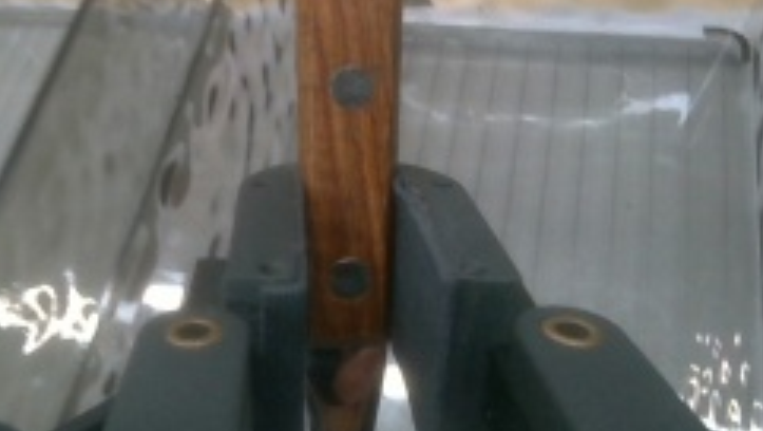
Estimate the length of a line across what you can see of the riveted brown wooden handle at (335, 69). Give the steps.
Real span ~ 1.2 cm
Edges: (299, 69), (397, 69)
Span in pixels = 397 - 299 = 98 px
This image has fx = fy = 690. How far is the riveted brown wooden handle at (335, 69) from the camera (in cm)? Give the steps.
Distance from the camera = focal length * real span / span in pixels = 690 * 1.2 / 98 = 8.4 cm
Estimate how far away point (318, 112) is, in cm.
8.4
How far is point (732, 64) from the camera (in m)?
0.228
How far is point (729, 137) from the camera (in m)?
0.217
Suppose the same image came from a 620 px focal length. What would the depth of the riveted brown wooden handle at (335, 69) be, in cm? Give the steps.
Distance from the camera = focal length * real span / span in pixels = 620 * 1.2 / 98 = 7.6 cm
